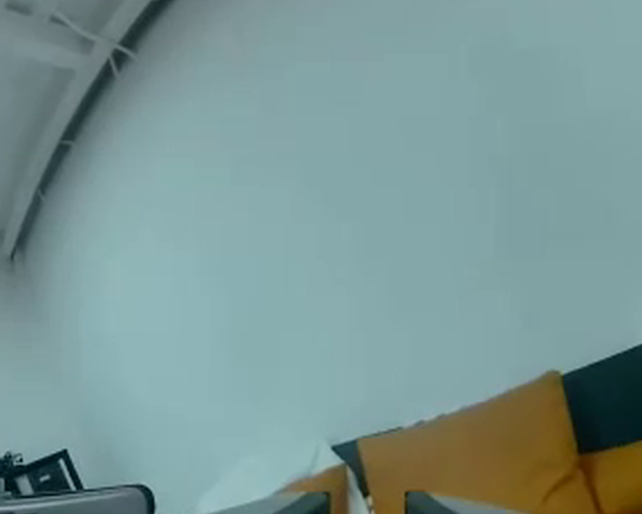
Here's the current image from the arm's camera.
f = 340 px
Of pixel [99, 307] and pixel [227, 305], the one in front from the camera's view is pixel [227, 305].
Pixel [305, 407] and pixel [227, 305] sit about 17.9 inches from each other.
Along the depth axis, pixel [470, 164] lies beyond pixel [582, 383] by 8.7 inches.
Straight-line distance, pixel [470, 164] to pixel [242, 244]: 29.3 inches.
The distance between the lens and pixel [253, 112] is 45.7 inches.
